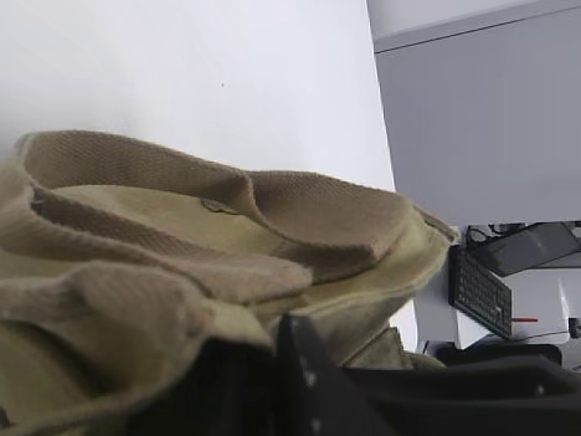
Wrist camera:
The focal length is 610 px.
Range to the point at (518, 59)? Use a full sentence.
The camera sees the point at (518, 59) at a depth of 1027 millimeters.
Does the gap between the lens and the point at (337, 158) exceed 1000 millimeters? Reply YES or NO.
NO
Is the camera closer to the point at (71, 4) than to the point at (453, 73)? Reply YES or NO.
YES
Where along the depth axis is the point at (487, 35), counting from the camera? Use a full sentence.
The image puts the point at (487, 35) at a depth of 1020 millimeters.
